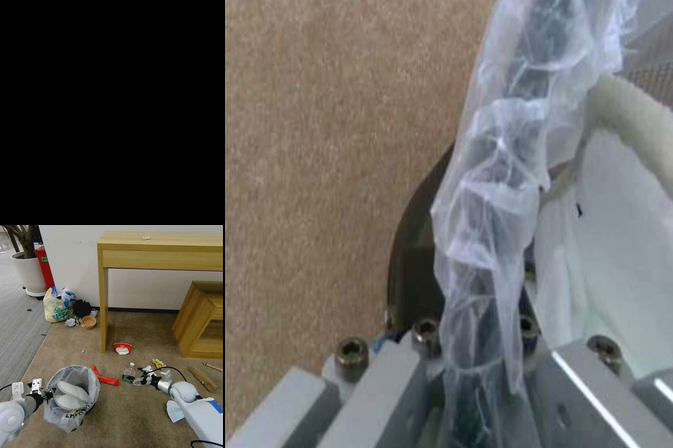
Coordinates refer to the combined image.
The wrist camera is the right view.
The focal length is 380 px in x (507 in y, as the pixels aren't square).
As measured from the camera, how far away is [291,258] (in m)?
0.368

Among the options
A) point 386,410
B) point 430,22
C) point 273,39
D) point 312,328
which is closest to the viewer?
point 386,410

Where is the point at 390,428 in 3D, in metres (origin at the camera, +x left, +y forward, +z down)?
(0.012, 0.072, 0.030)

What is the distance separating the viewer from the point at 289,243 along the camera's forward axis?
1.217ft

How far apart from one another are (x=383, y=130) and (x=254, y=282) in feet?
0.609

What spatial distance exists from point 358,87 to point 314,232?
5.47 inches

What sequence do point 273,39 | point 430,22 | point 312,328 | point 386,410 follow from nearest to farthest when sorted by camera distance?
1. point 386,410
2. point 312,328
3. point 273,39
4. point 430,22

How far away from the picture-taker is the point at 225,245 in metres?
0.352

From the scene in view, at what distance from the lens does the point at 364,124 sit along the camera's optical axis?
423 millimetres

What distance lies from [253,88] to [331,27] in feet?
0.349

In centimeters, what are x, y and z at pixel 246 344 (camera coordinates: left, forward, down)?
(19.2, 33.8, 8.6)

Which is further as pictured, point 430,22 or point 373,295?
point 430,22

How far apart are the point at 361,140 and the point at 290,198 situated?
0.092 m

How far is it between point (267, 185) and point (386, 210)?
12.5cm

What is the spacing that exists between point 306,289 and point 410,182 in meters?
0.141

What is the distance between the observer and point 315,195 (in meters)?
0.389

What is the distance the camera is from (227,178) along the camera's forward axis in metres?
0.367

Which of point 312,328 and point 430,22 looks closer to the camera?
point 312,328

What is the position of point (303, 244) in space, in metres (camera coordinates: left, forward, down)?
(0.150, 0.374, 0.016)

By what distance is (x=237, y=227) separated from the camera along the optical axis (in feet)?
1.179

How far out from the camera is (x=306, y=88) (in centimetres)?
41.3

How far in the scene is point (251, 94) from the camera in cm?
39.4

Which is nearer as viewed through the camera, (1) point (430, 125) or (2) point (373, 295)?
(2) point (373, 295)
